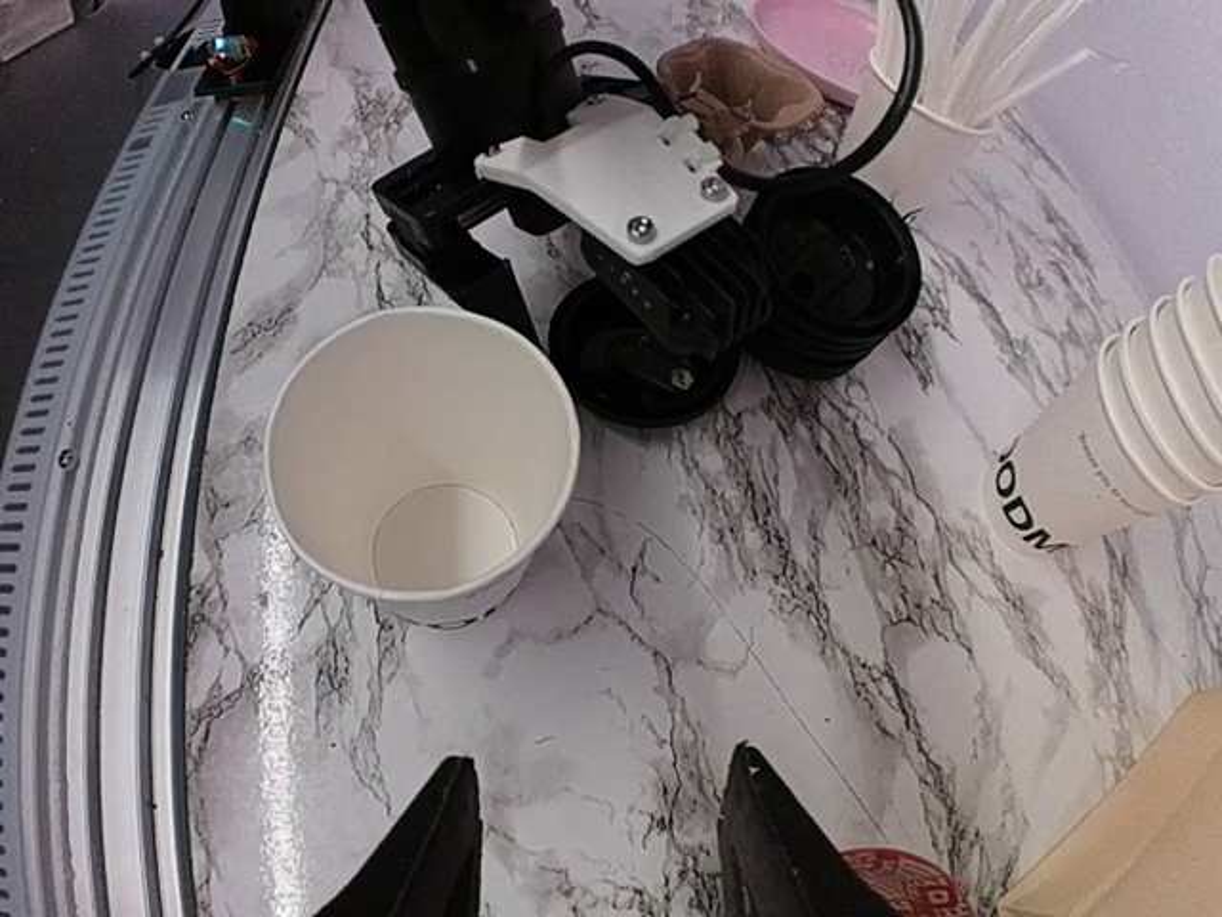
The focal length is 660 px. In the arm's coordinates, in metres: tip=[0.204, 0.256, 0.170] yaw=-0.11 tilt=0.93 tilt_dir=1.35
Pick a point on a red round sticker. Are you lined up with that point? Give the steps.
Red round sticker: pixel (909, 883)
Spot straight below the gripper: (538, 774)
Error right in the picture ≈ 0.124 m
Error up in the picture ≈ -0.050 m
Picture right, in the arm's axes = (cos(yaw), sin(yaw)) = (cos(-0.11), sin(-0.11)) = (0.994, -0.110)
Picture up, in the arm's axes = (-sin(yaw), cos(yaw)) = (0.110, 0.994)
Move = error right × picture right + error up × picture up = 0.124 × (0.994, -0.110) + (-0.050) × (0.110, 0.994) = (0.118, -0.063) m
Target = tip + move = (0.204, 0.256) + (0.118, -0.063) = (0.322, 0.193) m
Distance to move = √(0.118² + (-0.063)²) = 0.134 m
Lined up (within 0.02 m)? 0.134 ≥ 0.02, so no
